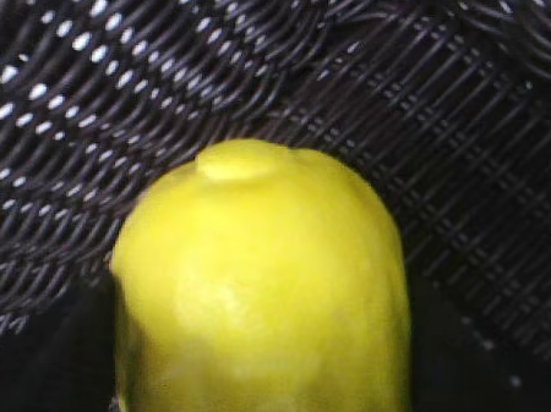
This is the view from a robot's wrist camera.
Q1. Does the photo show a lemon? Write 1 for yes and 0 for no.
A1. 1

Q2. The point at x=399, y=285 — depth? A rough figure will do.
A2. 0.11 m

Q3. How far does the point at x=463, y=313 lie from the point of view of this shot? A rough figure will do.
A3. 0.10 m

